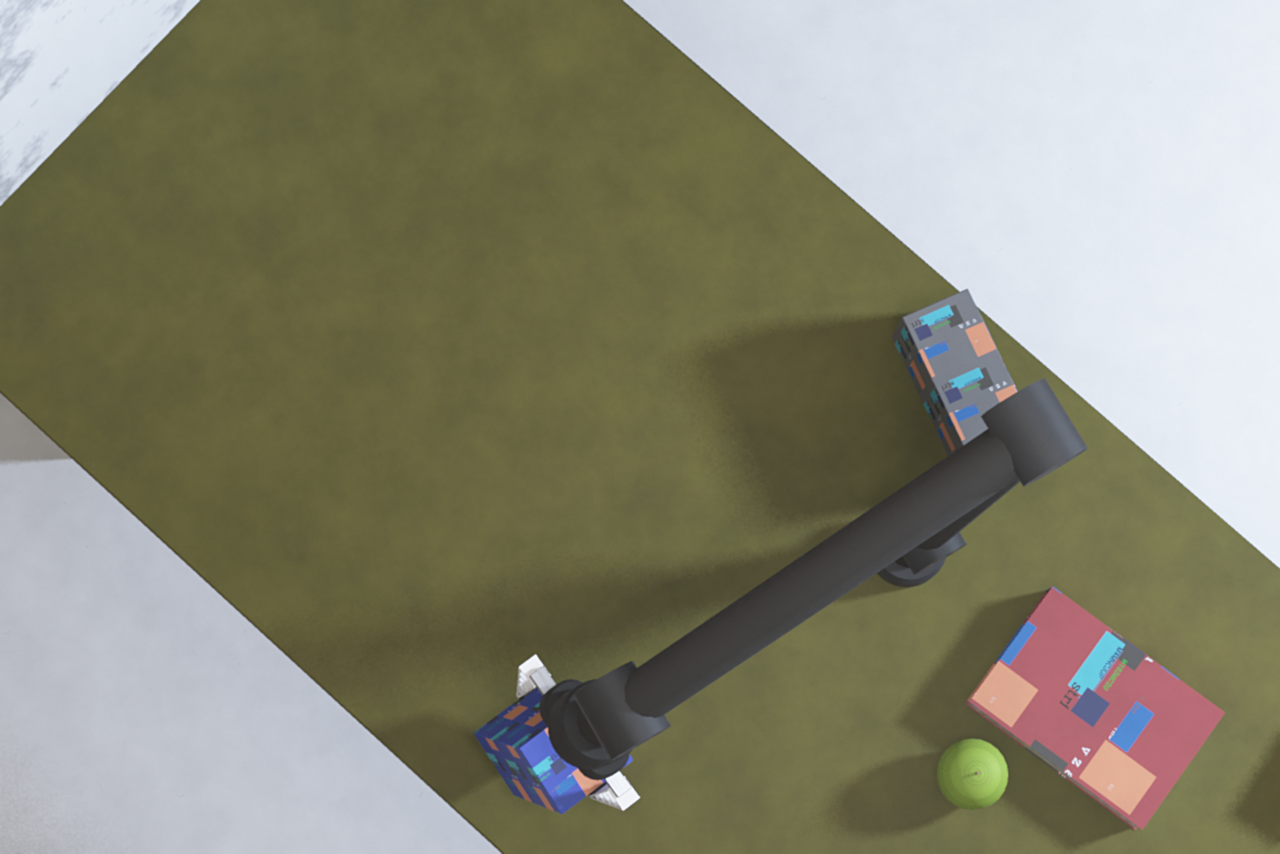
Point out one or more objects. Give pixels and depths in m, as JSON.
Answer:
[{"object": "book", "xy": [1095, 708], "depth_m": 2.248}]

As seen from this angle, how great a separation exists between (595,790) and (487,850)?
102.5cm

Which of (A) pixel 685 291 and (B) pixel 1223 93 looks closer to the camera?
(A) pixel 685 291

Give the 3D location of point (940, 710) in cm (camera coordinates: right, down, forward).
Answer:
(26.9, 25.4, 227.8)

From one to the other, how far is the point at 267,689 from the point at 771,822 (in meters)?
1.052

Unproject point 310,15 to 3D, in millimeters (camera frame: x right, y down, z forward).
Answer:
(-308, -385, 2381)

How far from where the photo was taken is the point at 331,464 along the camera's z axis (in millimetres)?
2311

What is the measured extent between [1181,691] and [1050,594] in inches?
5.61

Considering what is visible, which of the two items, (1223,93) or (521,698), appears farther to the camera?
(1223,93)

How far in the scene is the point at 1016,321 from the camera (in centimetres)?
322.3

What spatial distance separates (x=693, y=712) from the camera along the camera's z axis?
89.61 inches

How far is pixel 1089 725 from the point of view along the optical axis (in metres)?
2.245

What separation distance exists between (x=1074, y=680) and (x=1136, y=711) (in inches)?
2.38

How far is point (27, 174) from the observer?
2.348 metres

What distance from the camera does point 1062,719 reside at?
2.246 m

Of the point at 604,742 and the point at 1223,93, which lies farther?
the point at 1223,93

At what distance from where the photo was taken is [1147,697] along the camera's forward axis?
7.380ft

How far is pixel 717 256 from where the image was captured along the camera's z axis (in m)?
2.346
